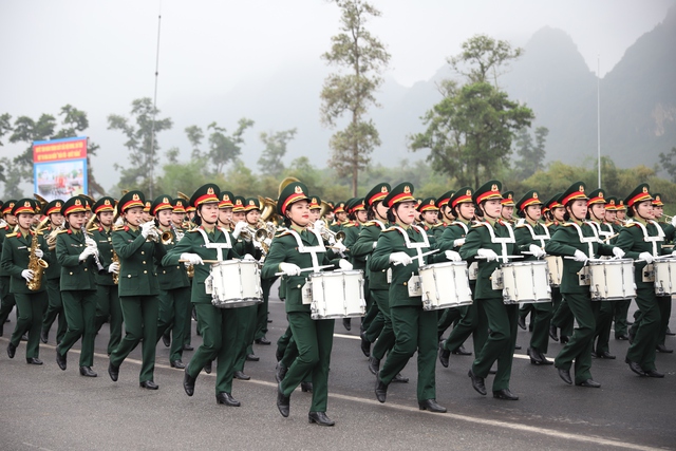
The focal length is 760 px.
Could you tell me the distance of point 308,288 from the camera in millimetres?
7223

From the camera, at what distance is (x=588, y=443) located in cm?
643

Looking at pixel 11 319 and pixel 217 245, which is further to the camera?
pixel 11 319

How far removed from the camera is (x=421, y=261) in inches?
311

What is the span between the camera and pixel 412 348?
7.69m

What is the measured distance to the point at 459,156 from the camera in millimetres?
46969

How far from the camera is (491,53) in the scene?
4834 centimetres

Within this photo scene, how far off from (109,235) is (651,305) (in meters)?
7.61

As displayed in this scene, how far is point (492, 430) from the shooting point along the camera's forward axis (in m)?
6.90

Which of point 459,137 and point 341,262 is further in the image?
point 459,137

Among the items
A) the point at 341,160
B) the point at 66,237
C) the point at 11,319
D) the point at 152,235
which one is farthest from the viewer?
the point at 341,160

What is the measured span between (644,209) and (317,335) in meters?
5.41

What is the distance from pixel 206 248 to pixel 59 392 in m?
2.49

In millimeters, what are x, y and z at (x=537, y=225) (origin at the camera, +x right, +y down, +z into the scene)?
(3141, 0, 12023)

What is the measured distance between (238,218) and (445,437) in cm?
743

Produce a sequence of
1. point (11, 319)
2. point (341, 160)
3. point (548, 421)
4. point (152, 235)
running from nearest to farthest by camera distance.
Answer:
point (548, 421) < point (152, 235) < point (11, 319) < point (341, 160)

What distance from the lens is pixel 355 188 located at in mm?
42375

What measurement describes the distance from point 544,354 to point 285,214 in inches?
187

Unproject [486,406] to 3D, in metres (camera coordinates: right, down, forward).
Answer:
(1.56, 1.90, 8.02)

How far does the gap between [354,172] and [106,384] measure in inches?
1363

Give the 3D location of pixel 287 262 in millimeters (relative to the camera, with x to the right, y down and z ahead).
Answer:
(-501, 369, 7617)

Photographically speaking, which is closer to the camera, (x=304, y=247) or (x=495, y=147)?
(x=304, y=247)

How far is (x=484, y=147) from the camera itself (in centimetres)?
4550
